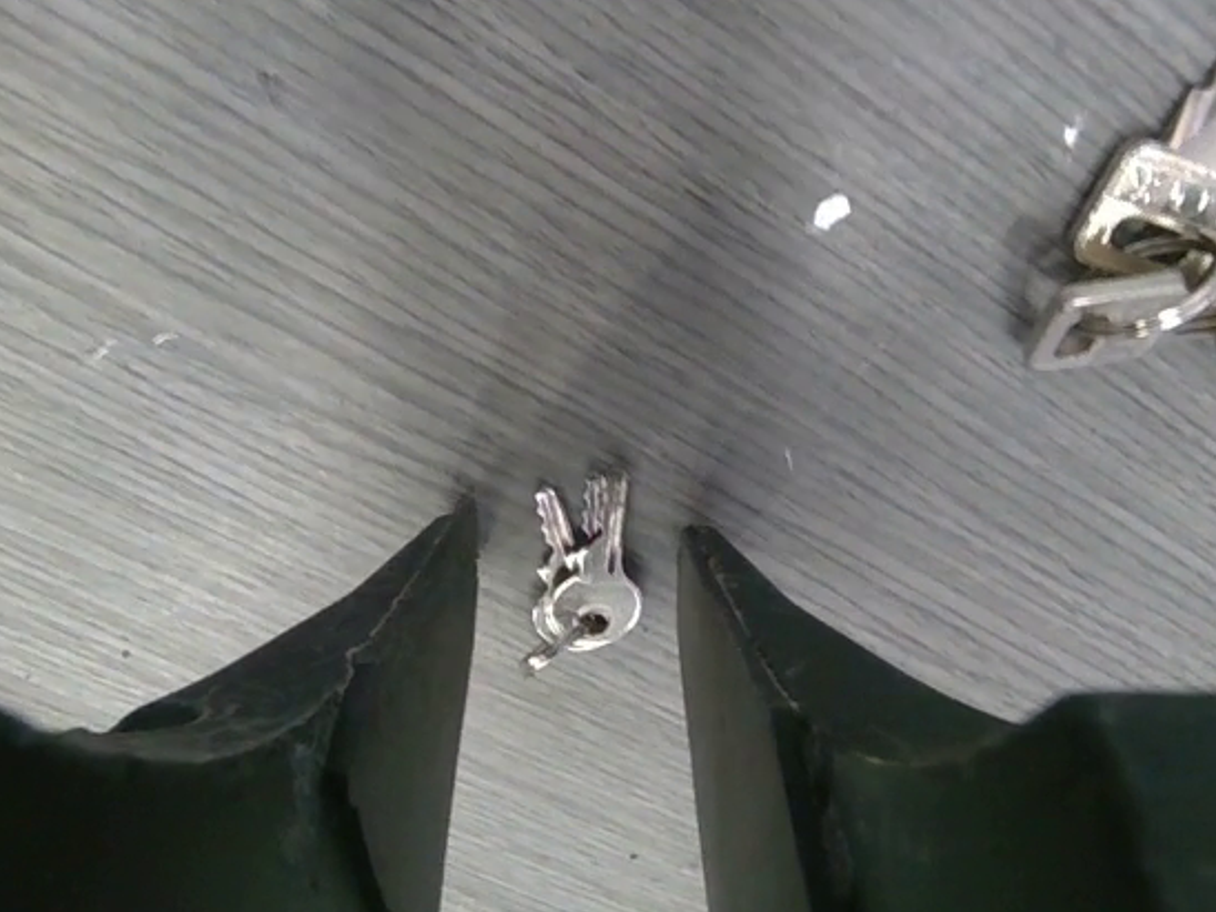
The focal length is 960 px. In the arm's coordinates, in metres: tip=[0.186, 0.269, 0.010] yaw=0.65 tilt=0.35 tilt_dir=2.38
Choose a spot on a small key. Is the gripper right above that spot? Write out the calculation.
Small key: pixel (1179, 185)
Where the gripper would land: (567, 538)
Gap right in the picture ≈ 0.073 m
Gap up in the picture ≈ 0.059 m
Picture right, in the arm's axes = (cos(yaw), sin(yaw)) = (cos(0.65), sin(0.65)) = (0.796, 0.605)
Picture up, in the arm's axes = (-sin(yaw), cos(yaw)) = (-0.605, 0.796)
Move = gap right · picture right + gap up · picture up = 0.073 · (0.796, 0.605) + 0.059 · (-0.605, 0.796) = (0.022, 0.091) m
New position = tip + move = (0.186, 0.269) + (0.022, 0.091) = (0.208, 0.360) m
Length of the move = √(0.022² + 0.091²) = 0.094 m
Lined up (within 0.02 m)? 0.094 ≥ 0.02, so no
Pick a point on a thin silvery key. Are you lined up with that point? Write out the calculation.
Thin silvery key: pixel (584, 615)
Where the gripper would land: (567, 538)
Gap right in the picture ≈ 0.003 m
Gap up in the picture ≈ -0.016 m
Picture right, in the arm's axes = (cos(yaw), sin(yaw)) = (cos(0.65), sin(0.65)) = (0.796, 0.605)
Picture up, in the arm's axes = (-sin(yaw), cos(yaw)) = (-0.605, 0.796)
Move = gap right · picture right + gap up · picture up = 0.003 · (0.796, 0.605) + (-0.016) · (-0.605, 0.796) = (0.012, -0.011) m
New position = tip + move = (0.186, 0.269) + (0.012, -0.011) = (0.198, 0.258) m
Length of the move = √(0.012² + (-0.011)²) = 0.016 m
Lined up (within 0.02 m)? 0.016 < 0.02, so yes
